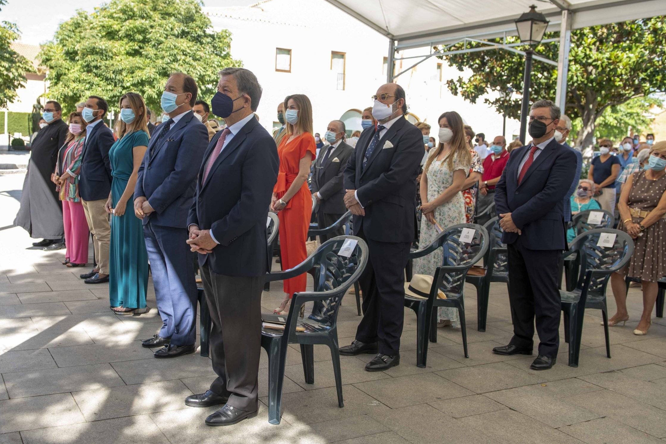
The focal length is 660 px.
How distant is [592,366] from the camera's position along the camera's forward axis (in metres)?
5.11

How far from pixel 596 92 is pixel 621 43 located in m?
1.84

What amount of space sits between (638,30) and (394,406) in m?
20.3

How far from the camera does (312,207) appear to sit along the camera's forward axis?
709cm

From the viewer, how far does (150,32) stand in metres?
31.8

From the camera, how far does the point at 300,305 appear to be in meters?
3.79

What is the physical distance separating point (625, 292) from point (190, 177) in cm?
437

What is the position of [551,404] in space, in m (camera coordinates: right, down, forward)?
(1.38, 1.15, 4.25)

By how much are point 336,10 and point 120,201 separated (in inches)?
1287

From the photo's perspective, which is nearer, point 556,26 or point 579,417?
point 579,417

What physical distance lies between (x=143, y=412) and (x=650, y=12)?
7.82 metres

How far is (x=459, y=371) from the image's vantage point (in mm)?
4829

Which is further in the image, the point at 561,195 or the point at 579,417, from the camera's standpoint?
the point at 561,195

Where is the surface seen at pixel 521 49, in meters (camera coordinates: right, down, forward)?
(6.05, -5.53, 21.36)

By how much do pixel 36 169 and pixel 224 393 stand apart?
5898 mm

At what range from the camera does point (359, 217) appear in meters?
4.94

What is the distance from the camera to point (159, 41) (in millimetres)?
31633

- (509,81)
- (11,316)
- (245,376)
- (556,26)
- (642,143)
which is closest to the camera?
(245,376)

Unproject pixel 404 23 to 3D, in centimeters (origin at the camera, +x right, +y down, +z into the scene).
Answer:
(128, -356, 1190)

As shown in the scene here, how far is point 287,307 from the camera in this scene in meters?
6.25

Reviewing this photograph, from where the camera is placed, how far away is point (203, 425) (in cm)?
363

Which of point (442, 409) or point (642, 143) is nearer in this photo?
point (442, 409)

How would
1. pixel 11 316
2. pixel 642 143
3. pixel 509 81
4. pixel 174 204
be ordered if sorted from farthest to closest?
pixel 509 81 → pixel 642 143 → pixel 11 316 → pixel 174 204
